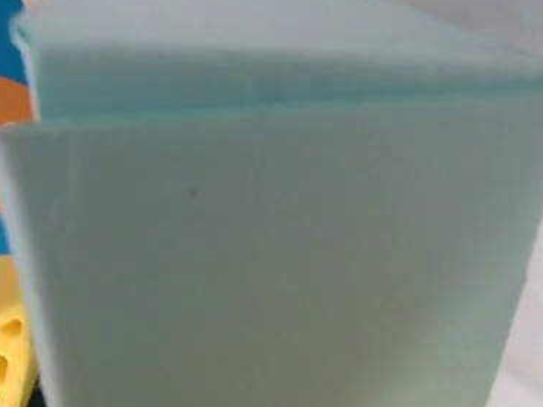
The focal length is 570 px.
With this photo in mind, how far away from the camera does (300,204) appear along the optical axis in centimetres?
4.6

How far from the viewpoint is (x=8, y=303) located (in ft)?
0.47

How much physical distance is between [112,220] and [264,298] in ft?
0.05

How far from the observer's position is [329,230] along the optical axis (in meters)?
0.05

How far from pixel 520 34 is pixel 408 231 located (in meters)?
0.14

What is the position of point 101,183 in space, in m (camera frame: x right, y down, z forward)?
(-0.012, -0.001, 0.042)

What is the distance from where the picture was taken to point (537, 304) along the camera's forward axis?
234mm

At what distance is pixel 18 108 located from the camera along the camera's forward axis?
0.66m

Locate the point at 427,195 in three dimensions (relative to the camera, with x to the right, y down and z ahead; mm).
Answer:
(13, -1, 49)

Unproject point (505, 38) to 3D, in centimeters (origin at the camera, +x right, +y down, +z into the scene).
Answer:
(7.1, -5.0, 17.6)

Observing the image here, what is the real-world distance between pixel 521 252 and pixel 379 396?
0.064 ft

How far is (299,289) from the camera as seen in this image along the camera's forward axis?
0.05 m

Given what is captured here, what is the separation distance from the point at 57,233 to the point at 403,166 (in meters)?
0.03

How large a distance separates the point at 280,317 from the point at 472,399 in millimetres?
25

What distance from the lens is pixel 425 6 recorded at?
205 mm

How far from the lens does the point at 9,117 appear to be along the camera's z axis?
66.3 cm

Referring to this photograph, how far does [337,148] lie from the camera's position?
4.6cm

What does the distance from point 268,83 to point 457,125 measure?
0.053 ft
